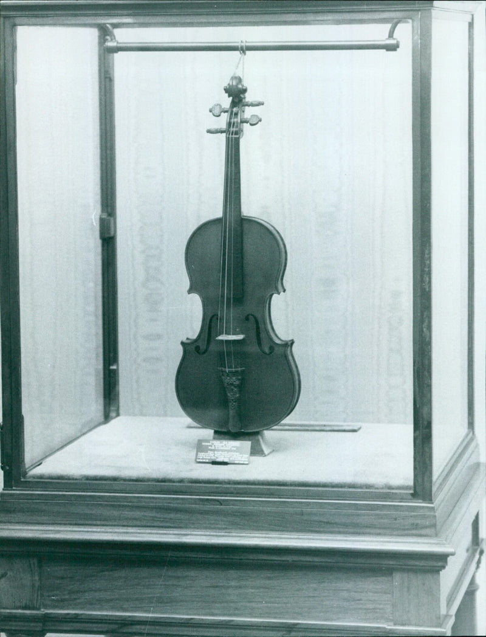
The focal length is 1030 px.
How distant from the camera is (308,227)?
7.39 feet

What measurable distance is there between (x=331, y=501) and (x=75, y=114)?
1015 millimetres

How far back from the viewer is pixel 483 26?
2.17 m

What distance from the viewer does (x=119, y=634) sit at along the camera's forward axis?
5.95 feet

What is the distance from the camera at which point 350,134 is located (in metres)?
2.21

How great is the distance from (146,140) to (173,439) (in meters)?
0.68

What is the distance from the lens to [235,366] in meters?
1.96

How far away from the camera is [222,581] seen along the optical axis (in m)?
1.75

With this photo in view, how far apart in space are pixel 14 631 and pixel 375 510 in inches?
26.5

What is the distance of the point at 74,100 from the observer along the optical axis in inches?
86.0

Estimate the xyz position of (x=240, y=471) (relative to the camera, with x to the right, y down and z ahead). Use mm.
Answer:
(-4, 275, 1841)

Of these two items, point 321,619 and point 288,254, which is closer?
point 321,619

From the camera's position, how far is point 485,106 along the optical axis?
7.25ft

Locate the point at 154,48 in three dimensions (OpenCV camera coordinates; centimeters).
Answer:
(-17, -52, 196)

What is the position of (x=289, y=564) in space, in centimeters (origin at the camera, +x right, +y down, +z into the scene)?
(8, 41, 172)

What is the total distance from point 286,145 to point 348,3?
1.92 feet

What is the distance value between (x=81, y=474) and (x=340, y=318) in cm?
70

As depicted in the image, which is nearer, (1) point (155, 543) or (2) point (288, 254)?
(1) point (155, 543)

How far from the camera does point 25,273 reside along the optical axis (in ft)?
6.20

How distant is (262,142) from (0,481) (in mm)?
934
